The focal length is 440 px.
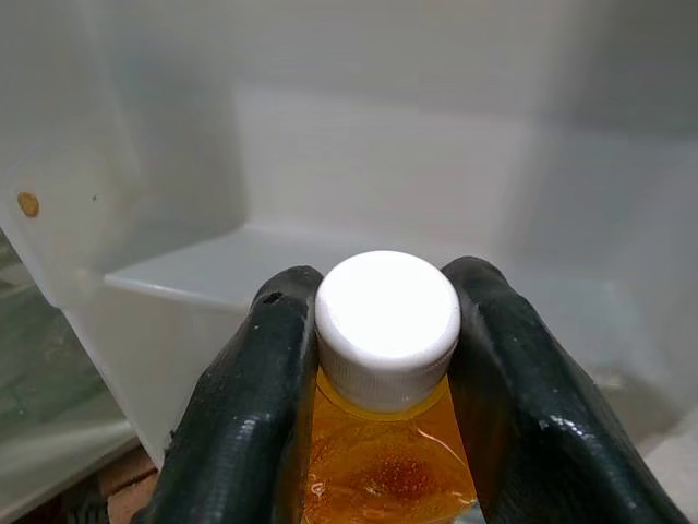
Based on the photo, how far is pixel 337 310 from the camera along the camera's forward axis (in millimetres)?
78

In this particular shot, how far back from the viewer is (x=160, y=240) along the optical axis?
0.848 ft

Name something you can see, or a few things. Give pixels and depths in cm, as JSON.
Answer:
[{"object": "white cap", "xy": [387, 319], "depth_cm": 7.7}, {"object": "orange drink bottle", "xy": [384, 464], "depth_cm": 10.1}]

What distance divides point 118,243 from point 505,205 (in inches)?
8.53

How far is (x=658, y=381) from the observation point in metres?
0.21

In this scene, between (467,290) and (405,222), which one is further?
(405,222)

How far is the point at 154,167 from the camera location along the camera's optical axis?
25.6 cm

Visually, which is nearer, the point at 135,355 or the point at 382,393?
the point at 382,393

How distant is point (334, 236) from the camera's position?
0.846 ft

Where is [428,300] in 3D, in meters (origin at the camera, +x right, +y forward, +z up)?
(0.014, 0.079, -0.008)

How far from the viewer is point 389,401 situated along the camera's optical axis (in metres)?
0.08

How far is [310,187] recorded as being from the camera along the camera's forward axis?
0.24 m

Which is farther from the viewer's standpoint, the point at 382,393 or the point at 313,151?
the point at 313,151

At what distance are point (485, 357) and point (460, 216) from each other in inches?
6.88

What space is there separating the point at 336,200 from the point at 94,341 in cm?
18.7

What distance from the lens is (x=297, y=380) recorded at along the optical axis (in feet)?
0.20

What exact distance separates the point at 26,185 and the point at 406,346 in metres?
0.24

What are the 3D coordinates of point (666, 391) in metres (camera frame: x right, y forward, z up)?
(0.149, 0.206, -0.063)
